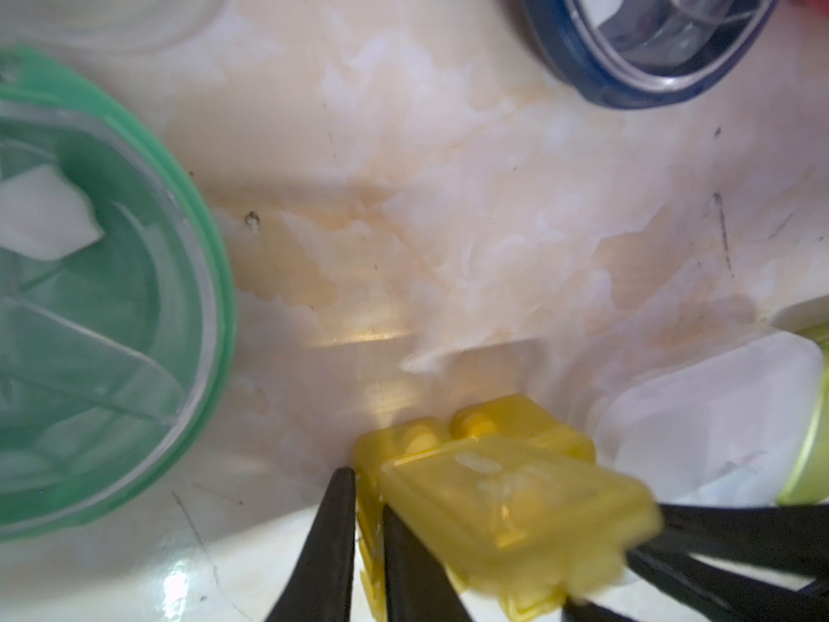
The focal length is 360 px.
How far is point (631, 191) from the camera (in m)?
0.10
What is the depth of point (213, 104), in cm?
6.6
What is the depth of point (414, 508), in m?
0.07
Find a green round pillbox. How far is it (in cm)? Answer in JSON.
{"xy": [11, 286], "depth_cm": 5.8}
